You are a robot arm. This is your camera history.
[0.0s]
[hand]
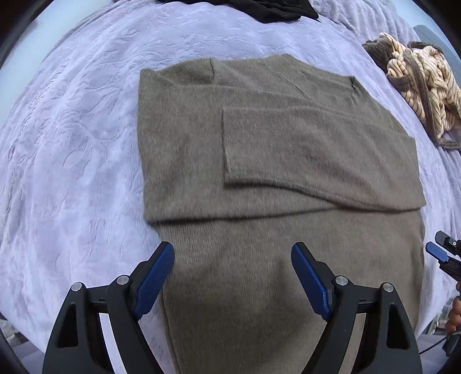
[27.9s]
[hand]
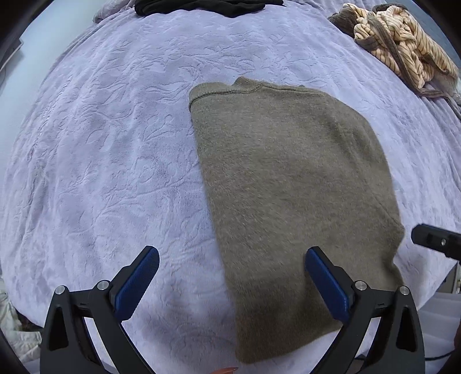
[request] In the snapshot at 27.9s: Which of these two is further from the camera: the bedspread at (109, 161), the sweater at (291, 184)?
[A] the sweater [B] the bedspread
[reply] [B]
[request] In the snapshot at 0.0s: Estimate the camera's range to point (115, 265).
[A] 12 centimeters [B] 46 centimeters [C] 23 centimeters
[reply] [A]
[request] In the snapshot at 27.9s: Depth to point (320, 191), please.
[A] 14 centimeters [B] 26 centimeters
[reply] [A]
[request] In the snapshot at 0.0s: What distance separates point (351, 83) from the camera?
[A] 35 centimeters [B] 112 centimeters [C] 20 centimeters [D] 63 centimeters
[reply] [C]
